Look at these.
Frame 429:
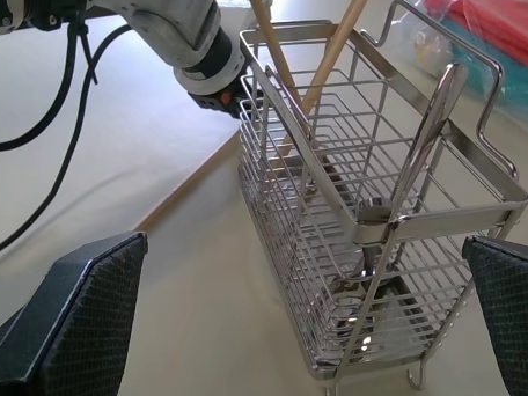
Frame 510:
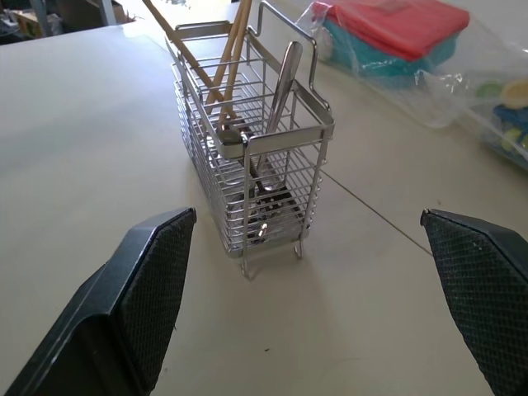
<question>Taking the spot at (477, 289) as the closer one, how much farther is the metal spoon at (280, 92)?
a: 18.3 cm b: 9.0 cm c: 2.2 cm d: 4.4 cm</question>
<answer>a</answer>
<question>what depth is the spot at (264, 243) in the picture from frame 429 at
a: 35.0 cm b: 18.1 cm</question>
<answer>a</answer>
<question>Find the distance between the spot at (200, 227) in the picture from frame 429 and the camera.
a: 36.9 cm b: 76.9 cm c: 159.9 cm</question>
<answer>a</answer>
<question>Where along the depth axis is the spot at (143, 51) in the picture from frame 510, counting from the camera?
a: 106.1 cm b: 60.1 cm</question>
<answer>b</answer>
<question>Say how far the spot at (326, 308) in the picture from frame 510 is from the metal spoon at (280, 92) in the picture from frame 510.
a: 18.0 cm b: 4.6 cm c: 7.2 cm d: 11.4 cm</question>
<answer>a</answer>
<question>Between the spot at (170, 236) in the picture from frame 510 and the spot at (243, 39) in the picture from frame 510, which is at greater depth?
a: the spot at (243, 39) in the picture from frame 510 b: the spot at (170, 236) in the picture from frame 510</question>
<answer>a</answer>
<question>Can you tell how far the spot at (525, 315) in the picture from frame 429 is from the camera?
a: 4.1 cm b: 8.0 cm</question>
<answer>b</answer>
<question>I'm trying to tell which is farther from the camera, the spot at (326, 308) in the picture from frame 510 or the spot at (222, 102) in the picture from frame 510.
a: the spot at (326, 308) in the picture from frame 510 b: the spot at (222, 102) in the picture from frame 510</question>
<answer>b</answer>
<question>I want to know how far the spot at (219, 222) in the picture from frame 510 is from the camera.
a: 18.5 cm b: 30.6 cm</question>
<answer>b</answer>
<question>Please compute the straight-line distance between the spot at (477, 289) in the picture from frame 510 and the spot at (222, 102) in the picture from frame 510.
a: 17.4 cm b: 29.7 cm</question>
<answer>b</answer>
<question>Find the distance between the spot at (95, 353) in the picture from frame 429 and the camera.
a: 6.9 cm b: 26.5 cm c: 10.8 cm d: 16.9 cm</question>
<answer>a</answer>
